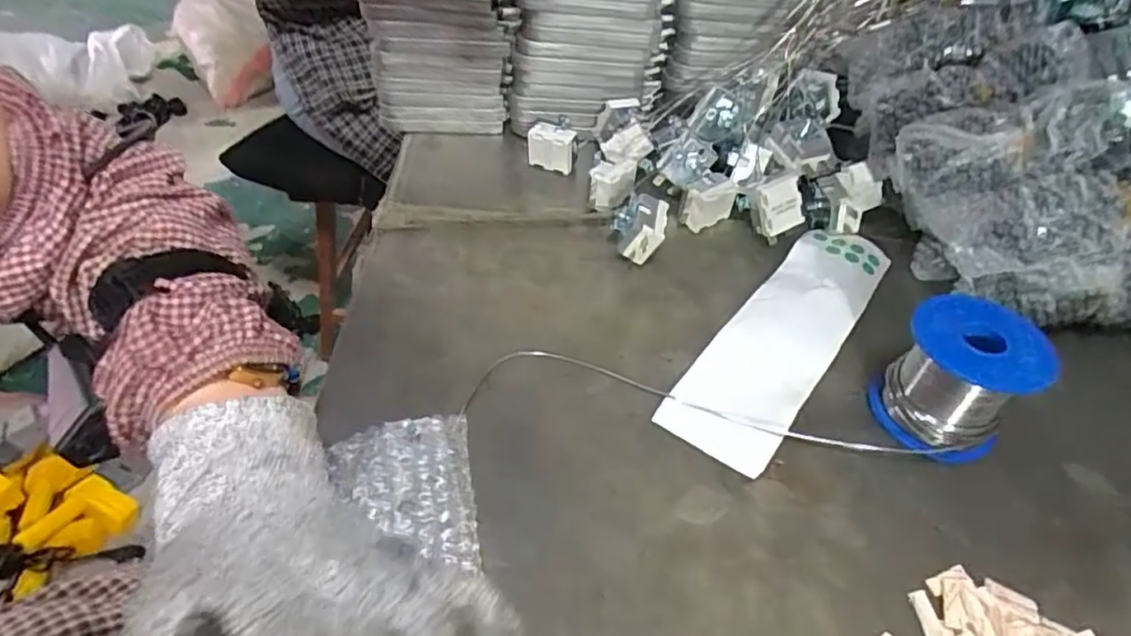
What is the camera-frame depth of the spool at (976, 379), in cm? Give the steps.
Edges: (1018, 313), (895, 439)
Actual span across the line of sight ~ 9.0 cm
Apparent span = sqrt((1018 - 895)**2 + (439 - 313)**2) = 176 px
Focal length ~ 620 px
Distance = focal length * actual span / apparent span = 620 * 9.0 / 176 = 31.7 cm
